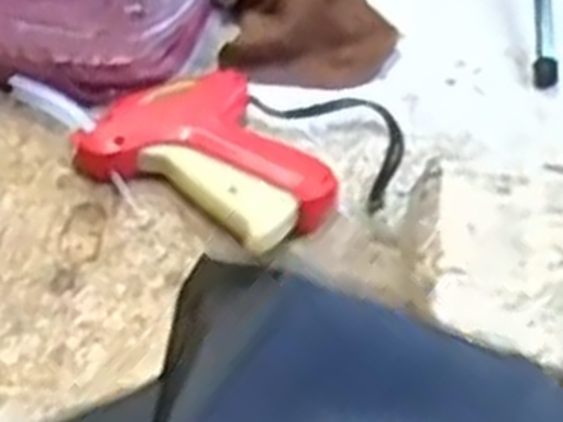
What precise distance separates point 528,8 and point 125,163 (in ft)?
0.933

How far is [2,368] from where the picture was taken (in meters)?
0.511

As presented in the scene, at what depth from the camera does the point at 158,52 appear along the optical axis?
0.656 metres

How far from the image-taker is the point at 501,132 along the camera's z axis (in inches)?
25.91

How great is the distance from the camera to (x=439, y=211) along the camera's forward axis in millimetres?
536

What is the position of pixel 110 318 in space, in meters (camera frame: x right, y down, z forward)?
(-0.078, 0.049, 0.539)

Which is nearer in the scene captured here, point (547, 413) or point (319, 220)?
point (547, 413)

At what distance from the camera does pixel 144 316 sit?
0.540 meters

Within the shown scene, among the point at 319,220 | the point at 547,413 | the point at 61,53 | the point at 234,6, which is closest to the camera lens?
the point at 547,413

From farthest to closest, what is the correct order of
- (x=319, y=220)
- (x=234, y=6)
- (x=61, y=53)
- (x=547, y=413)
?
1. (x=234, y=6)
2. (x=61, y=53)
3. (x=319, y=220)
4. (x=547, y=413)

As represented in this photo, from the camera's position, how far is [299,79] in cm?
67.2

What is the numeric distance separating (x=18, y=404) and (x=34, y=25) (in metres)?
0.231

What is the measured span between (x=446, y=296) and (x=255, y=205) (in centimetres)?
11.8

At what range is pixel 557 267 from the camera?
51.0 cm

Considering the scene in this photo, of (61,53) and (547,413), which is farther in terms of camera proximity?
(61,53)

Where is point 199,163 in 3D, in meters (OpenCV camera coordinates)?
(-0.040, -0.024, 0.588)

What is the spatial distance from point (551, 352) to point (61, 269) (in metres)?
0.226

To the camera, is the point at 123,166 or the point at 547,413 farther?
the point at 123,166

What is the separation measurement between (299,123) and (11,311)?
0.655 ft

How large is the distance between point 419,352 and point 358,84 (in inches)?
17.28

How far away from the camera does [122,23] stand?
2.098 feet

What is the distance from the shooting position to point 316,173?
0.587 meters

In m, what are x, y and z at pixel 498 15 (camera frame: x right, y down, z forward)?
(0.130, -0.117, 0.736)
